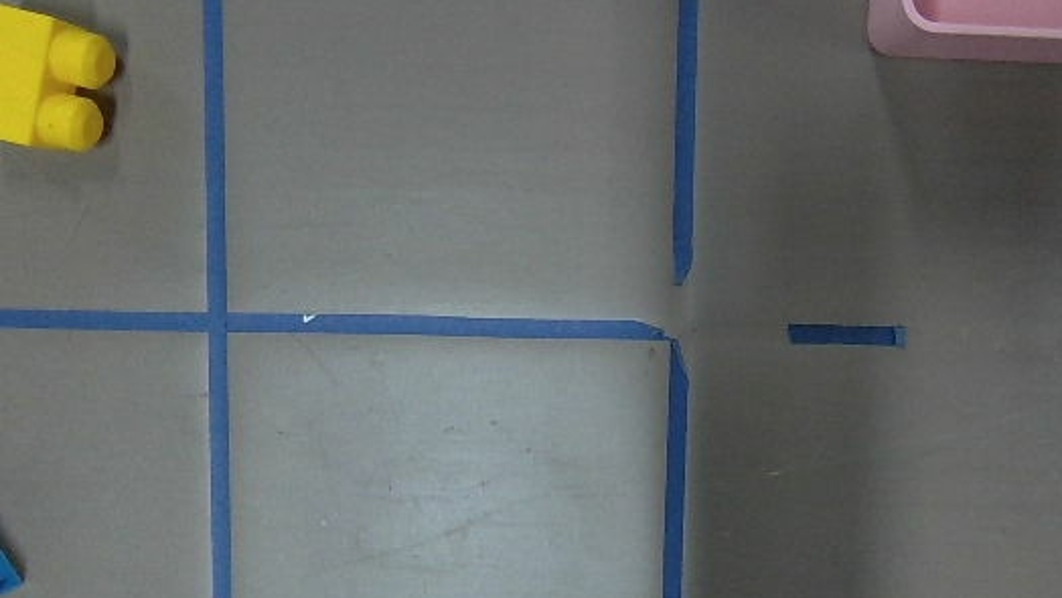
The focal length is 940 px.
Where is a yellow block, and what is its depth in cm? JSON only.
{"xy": [51, 59], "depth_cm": 44.8}
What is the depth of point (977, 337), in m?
0.487
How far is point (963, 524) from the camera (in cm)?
49.6
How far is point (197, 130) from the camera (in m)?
0.479
